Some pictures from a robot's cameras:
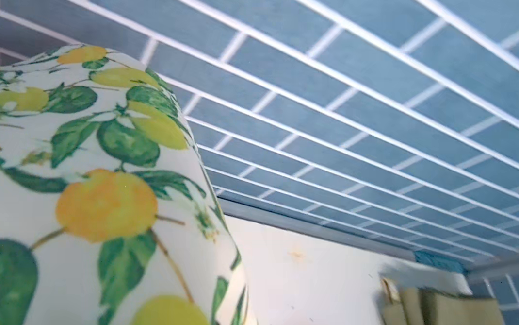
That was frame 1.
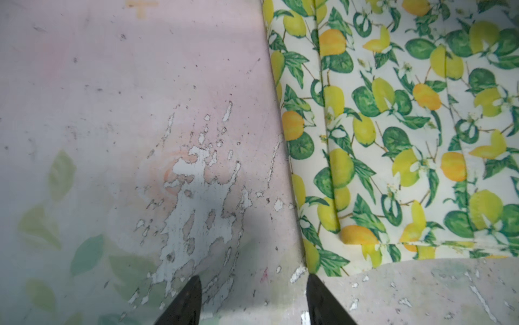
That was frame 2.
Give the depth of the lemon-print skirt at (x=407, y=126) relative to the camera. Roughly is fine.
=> That's 14 cm.
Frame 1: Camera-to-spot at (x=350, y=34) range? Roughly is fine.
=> 28 cm from the camera.
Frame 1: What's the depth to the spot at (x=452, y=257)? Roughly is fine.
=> About 85 cm.
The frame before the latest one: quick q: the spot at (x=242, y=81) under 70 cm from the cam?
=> yes
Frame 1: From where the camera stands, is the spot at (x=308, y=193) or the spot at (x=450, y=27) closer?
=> It looks like the spot at (x=450, y=27) is nearer.
